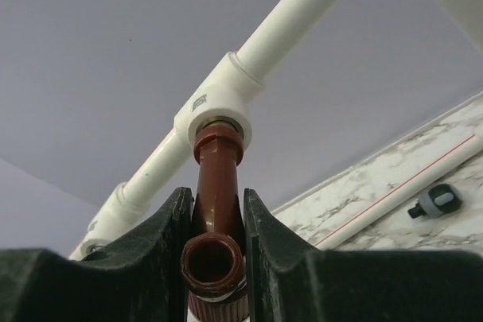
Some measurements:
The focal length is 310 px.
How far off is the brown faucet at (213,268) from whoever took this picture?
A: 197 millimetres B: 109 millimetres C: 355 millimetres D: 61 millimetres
B: 109 millimetres
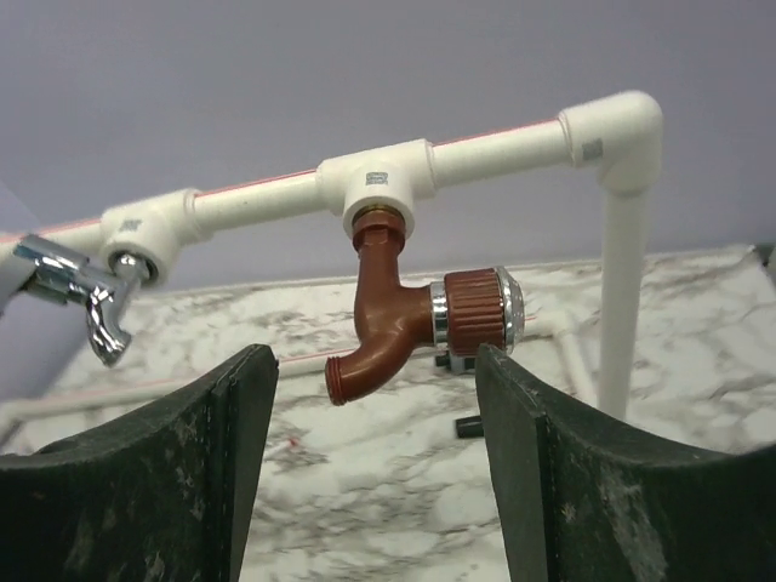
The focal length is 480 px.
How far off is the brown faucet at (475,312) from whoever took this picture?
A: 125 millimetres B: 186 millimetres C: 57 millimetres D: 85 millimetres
B: 186 millimetres
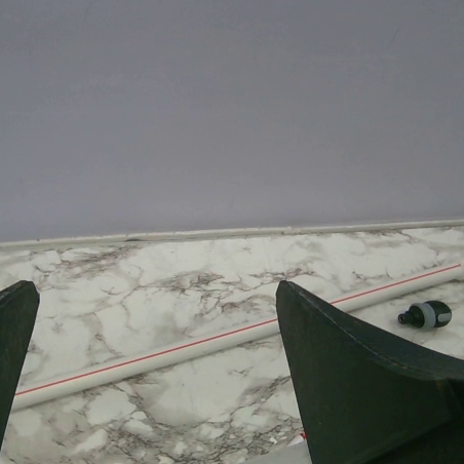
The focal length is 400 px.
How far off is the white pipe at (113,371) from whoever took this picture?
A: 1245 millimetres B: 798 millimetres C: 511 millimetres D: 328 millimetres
C: 511 millimetres
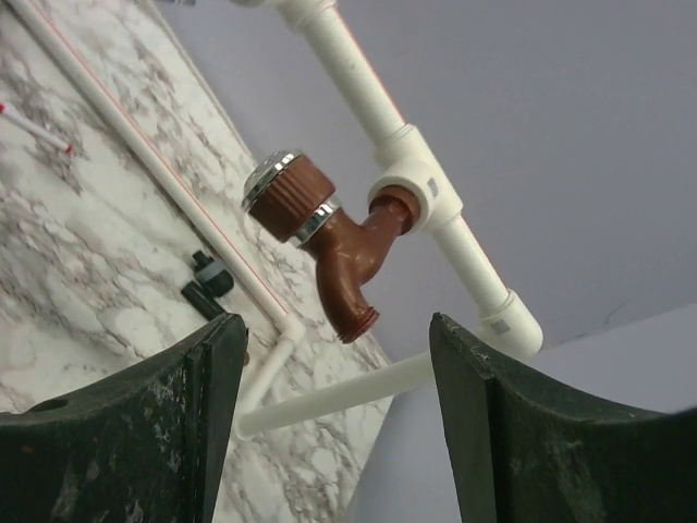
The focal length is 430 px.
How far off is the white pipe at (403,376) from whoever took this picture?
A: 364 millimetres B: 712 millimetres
A: 364 millimetres
